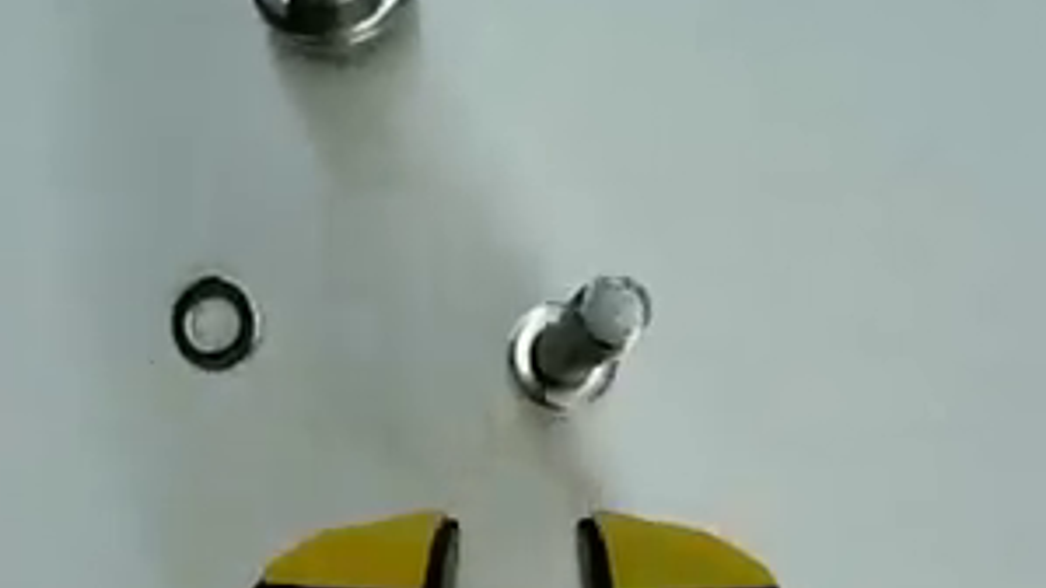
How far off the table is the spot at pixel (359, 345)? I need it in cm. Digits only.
0
